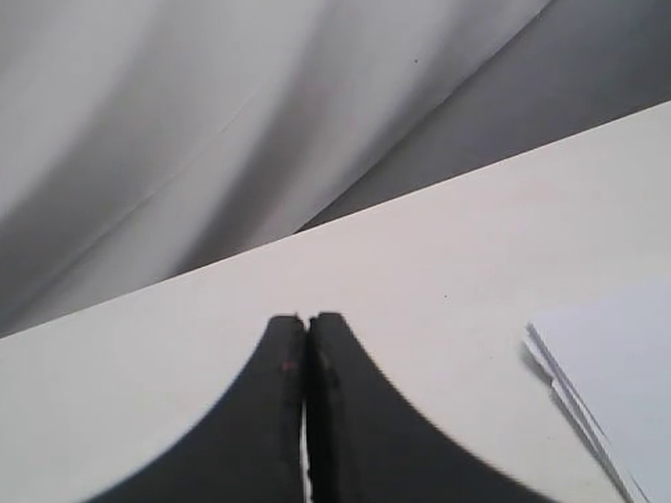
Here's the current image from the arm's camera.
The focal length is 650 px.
From the camera, how far is the spot at (x=52, y=390)?
Answer:
Roughly 0.606 meters.
How far into the scene is the spot at (x=405, y=21), counting from the camera?
Answer:
Roughly 0.943 meters.
Estimate the true distance between the spot at (x=405, y=21) and the spot at (x=572, y=35).
Answer:
Roughly 0.269 meters.
Compute the depth of the spot at (x=666, y=3) in camera coordinates.
Answer:
Roughly 1.019 meters.
Distance of the spot at (x=630, y=239) from the lens?
Answer:
Roughly 0.530 meters.
Give the depth of the spot at (x=572, y=35) relative to the camera.
Answer:
Roughly 1.011 meters.
Is the camera more than 2 meters away from the spot at (x=269, y=85)? (yes/no)
Answer:
No.
Can you estimate how far the spot at (x=666, y=3) is from the spot at (x=52, y=390)?
Answer:
Roughly 1.011 meters.
